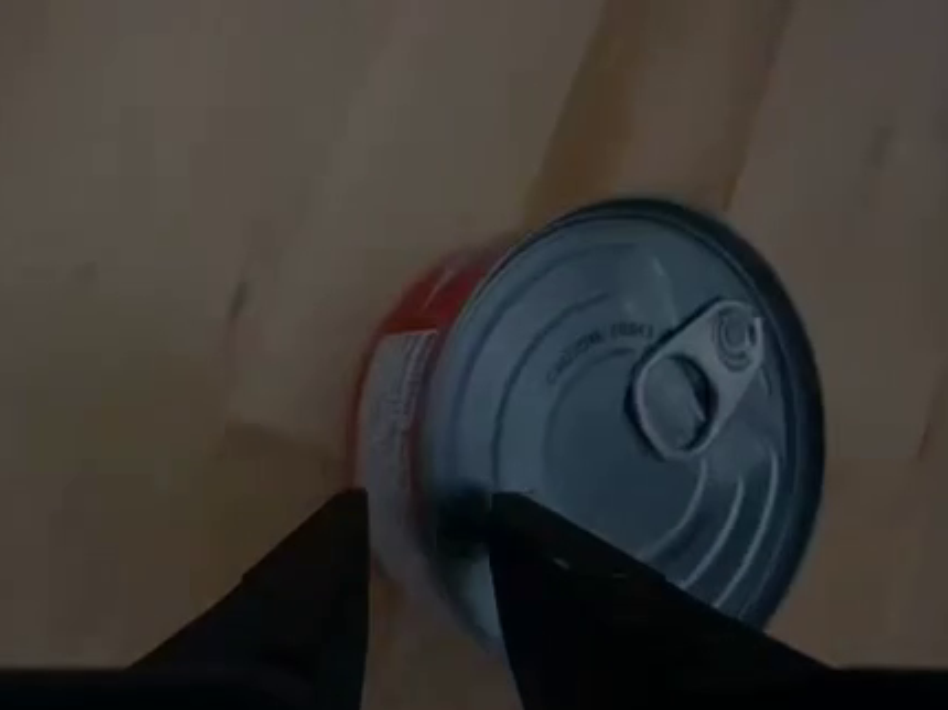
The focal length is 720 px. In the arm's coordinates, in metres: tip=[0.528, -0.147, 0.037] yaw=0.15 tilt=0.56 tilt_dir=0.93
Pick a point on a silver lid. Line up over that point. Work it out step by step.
Silver lid: pixel (622, 404)
Going straight down, the gripper lands at: (430, 526)
Error right in the picture ≈ 0.032 m
Error up in the picture ≈ 0.019 m
Picture right, in the arm's axes = (cos(yaw), sin(yaw)) = (cos(0.15), sin(0.15)) = (0.989, 0.149)
Picture up, in the arm's axes = (-sin(yaw), cos(yaw)) = (-0.149, 0.989)
Move = error right × picture right + error up × picture up = 0.032 × (0.989, 0.149) + 0.019 × (-0.149, 0.989) = (0.029, 0.024) m
Goal = tip + move = (0.528, -0.147) + (0.029, 0.024) = (0.557, -0.123) m
Distance to move = √(0.029² + 0.024²) = 0.038 m
Lined up to begin with (within 0.02 m)? 0.038 ≥ 0.02, so no
